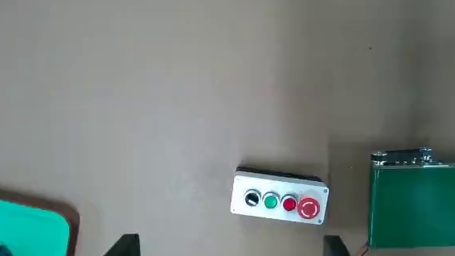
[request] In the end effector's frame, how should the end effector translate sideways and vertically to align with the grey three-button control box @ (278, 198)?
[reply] right by 5.1 centimetres; down by 10.4 centimetres
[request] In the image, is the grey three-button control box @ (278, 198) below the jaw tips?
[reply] no
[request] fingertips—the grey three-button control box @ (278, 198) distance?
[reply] 40.5 centimetres
